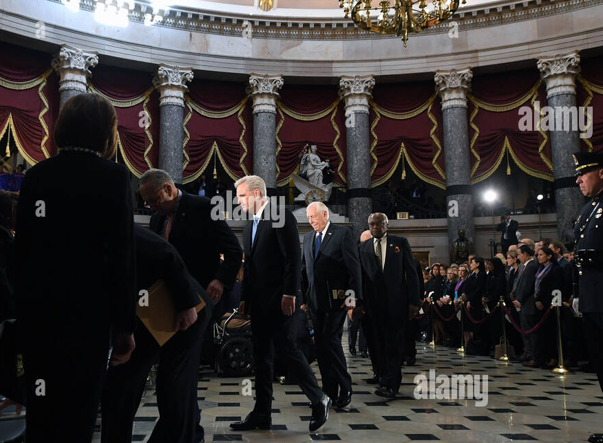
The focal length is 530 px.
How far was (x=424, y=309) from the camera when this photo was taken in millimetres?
10881

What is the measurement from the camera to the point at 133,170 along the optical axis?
15.2m

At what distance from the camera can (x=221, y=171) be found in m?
17.7

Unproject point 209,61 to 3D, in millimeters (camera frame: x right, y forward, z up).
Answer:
(-2743, 15664, 4722)

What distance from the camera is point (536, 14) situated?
52.6 ft

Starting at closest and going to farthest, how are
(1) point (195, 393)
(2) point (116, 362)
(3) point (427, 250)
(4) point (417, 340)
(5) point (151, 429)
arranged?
(2) point (116, 362) → (1) point (195, 393) → (5) point (151, 429) → (4) point (417, 340) → (3) point (427, 250)

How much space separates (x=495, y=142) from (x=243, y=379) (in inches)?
479

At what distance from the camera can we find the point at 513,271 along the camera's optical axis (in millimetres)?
8998

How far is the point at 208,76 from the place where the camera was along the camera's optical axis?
16017 millimetres

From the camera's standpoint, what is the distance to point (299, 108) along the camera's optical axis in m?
16.7

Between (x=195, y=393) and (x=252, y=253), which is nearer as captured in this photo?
(x=195, y=393)

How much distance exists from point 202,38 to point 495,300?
444 inches

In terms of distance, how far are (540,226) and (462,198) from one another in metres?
2.29

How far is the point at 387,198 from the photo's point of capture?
1663cm

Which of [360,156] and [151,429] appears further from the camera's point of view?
[360,156]

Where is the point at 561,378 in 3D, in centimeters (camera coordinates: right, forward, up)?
(314, 675, -193)

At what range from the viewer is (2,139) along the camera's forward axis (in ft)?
43.8

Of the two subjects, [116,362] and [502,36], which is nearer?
[116,362]

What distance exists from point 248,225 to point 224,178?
13641mm

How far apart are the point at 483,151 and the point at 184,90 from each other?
884cm

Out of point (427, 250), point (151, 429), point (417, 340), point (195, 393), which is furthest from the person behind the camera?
point (427, 250)

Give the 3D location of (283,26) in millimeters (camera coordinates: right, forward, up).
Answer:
(-596, 16372, 5915)

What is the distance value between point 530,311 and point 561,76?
32.6 feet
